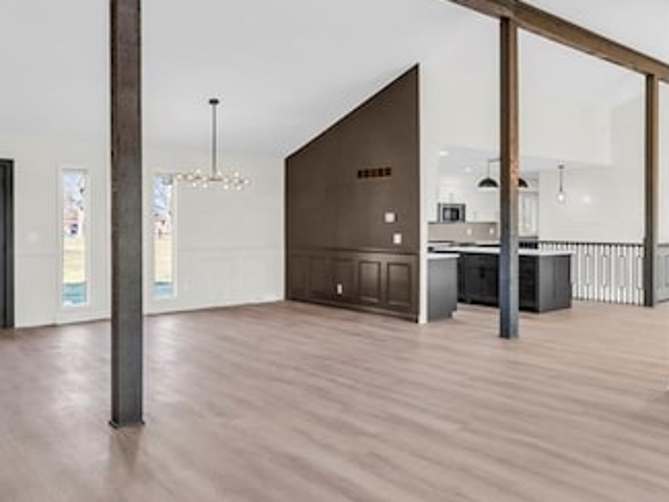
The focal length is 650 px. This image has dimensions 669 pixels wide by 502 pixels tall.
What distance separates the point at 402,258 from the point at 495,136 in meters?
2.25

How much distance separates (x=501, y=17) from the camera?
676 centimetres

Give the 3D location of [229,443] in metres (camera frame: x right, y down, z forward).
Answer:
(-0.58, 1.09, 3.86)

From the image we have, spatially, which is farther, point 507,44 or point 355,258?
point 355,258

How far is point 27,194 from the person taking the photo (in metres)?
8.51

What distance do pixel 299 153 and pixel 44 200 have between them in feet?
11.9

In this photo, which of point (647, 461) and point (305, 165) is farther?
point (305, 165)

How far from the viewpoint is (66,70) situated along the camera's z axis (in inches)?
273

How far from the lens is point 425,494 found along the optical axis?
120 inches

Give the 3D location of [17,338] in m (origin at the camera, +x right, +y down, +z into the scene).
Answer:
(-3.40, 0.94, 7.58)

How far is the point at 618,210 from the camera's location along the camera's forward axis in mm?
11304

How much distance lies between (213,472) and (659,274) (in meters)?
8.20

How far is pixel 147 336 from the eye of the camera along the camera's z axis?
7577mm

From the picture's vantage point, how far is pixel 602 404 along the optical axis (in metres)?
4.39

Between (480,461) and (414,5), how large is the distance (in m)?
5.03

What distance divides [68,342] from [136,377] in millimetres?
3395

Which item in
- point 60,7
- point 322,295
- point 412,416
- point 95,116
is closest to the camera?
point 412,416

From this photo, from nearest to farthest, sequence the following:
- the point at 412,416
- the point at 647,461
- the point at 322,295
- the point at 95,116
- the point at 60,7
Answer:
the point at 647,461, the point at 412,416, the point at 60,7, the point at 95,116, the point at 322,295

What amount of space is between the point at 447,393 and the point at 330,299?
5146mm

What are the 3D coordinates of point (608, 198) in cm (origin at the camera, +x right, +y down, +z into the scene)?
(503, -97, 1145)

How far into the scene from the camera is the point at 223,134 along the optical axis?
9.31 m

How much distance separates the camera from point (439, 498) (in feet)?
9.79

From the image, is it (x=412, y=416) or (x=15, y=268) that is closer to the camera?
(x=412, y=416)
